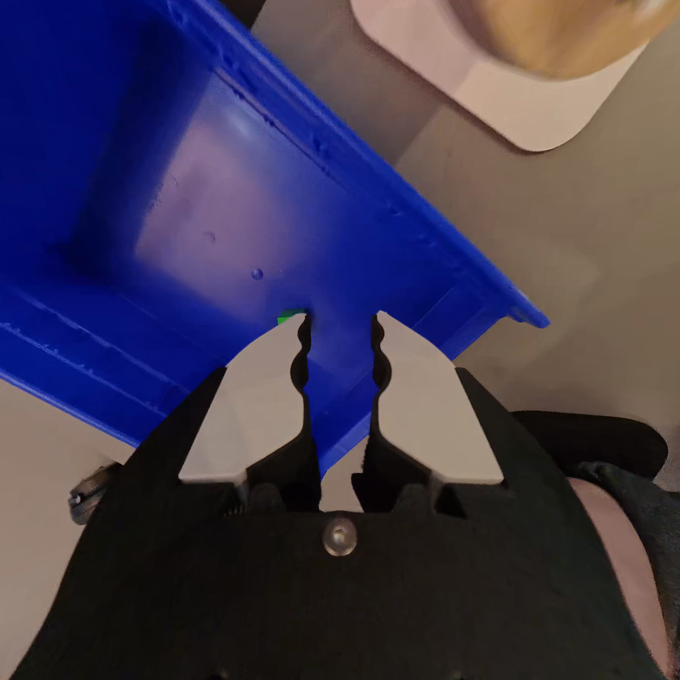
lens-to-point at (657, 235) distance: 20.8 centimetres.
lens-to-point at (489, 180) distance: 19.9 centimetres.
lens-to-point at (234, 37) distance: 9.8 centimetres.
lens-to-point at (332, 322) distance: 24.8 centimetres.
lens-to-point at (639, 625) distance: 18.1 centimetres.
lens-to-point at (136, 1) distance: 15.9 centimetres.
